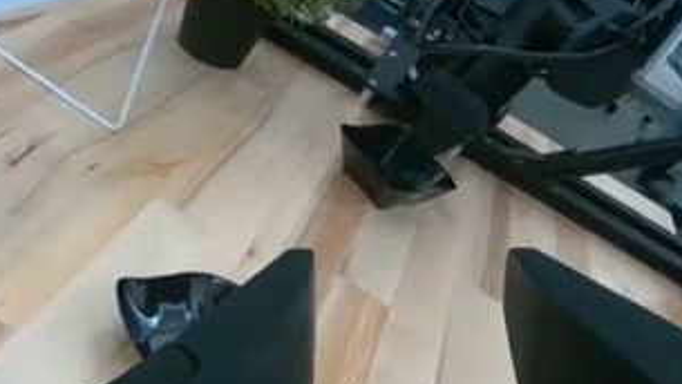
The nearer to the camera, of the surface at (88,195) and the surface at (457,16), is the surface at (88,195).
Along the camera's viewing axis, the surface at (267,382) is 7.2 cm out.
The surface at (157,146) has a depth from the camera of 52.8 cm.
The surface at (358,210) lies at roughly 58.6 cm from the camera.
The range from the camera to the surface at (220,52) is 64.9 cm.
